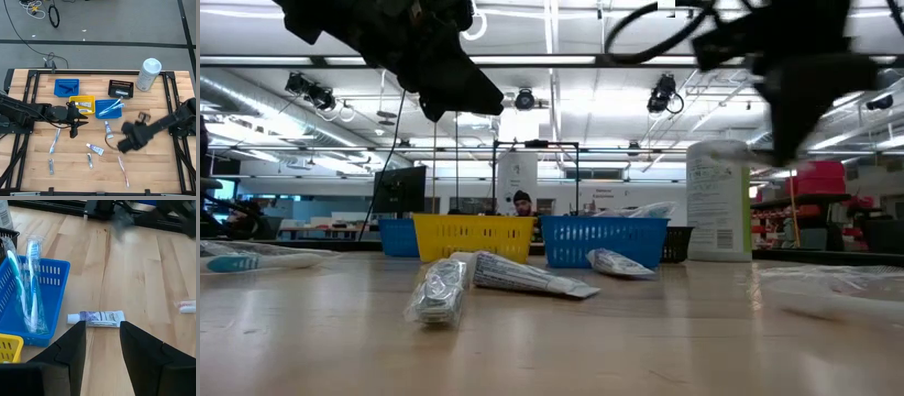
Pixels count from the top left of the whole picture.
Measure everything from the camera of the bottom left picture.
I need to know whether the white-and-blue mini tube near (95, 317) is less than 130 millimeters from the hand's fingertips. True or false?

false

